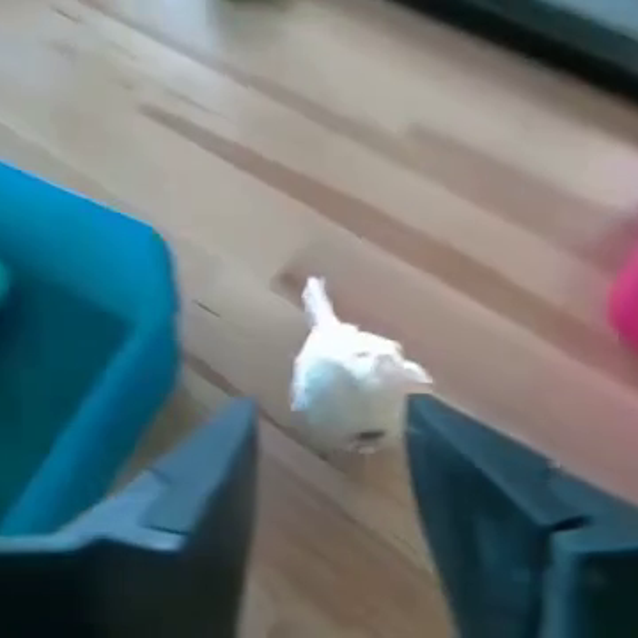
<question>To line the gripper up with the teal basket near (18, 419) along the image's horizontal axis, should it move left or right?</question>
<answer>Left.</answer>
<question>Would going 5 cm forward leave the gripper's fingertips short of the teal basket near (18, 419)?</question>
<answer>Yes.</answer>
<question>Down or up in the image: which way moves the gripper toward the teal basket near (18, 419)?</question>
<answer>Down.</answer>
